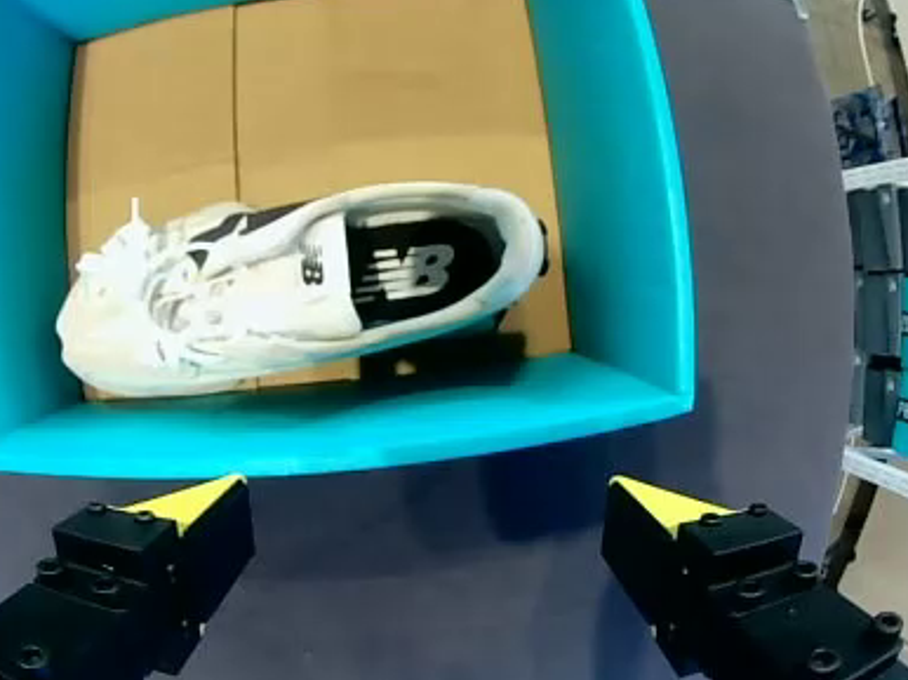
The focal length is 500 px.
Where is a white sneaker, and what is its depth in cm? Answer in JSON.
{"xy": [302, 281], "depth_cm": 20.8}
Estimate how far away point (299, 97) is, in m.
0.303
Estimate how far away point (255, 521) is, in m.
0.317
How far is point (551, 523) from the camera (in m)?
0.334
